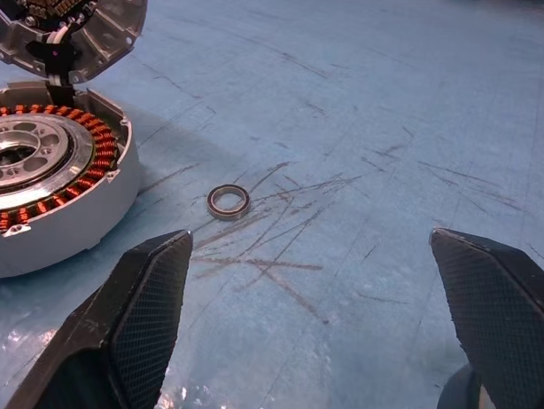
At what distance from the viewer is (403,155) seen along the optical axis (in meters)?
0.208

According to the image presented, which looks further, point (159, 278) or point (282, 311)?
point (282, 311)

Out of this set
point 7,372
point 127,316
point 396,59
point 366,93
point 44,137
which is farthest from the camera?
point 396,59

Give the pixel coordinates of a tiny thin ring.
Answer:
(229, 199)

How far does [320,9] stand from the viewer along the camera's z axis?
35.3cm

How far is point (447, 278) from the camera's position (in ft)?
0.314

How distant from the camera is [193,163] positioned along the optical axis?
188 mm

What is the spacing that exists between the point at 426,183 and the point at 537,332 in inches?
5.52

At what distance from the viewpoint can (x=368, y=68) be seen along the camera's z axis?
0.900ft

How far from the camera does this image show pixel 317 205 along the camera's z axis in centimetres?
17.6

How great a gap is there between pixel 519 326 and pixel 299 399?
77 mm

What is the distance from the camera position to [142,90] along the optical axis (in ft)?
0.747

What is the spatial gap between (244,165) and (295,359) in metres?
0.103

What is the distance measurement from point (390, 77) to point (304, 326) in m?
0.212

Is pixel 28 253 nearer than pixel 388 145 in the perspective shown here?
Yes

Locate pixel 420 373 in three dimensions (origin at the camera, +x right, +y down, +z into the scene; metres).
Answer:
(0.054, 0.062, 0.127)

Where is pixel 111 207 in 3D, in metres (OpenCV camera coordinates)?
(-0.065, 0.001, 0.141)

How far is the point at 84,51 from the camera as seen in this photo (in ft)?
0.529
